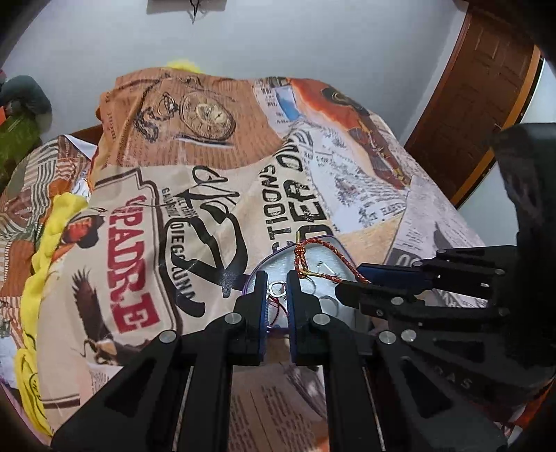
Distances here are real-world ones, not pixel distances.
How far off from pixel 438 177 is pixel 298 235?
6.422 ft

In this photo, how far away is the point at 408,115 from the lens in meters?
1.615

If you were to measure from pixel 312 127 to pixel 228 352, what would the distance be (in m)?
0.384

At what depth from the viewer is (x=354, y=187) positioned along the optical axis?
0.872 feet

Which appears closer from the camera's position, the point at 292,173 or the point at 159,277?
the point at 159,277

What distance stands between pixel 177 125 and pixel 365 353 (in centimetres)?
39.5

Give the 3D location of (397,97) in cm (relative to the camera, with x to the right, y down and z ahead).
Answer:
(104.4, -110.9, 141.6)

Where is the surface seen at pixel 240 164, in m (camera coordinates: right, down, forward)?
(-0.068, -0.107, 0.368)

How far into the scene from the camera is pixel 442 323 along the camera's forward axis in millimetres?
67

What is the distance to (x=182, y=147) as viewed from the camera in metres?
0.316

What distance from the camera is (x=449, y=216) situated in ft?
0.935

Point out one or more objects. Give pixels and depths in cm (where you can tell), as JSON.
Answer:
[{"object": "small silver ring", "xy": [278, 289]}, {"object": "printed bedspread", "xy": [208, 194], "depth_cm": 25.7}]

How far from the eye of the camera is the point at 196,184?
311 mm

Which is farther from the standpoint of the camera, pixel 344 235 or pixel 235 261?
pixel 344 235

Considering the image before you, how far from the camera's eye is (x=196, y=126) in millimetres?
347

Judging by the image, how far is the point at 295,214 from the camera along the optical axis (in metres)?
0.228

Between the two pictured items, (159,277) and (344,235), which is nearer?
(159,277)

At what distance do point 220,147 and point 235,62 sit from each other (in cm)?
95.1
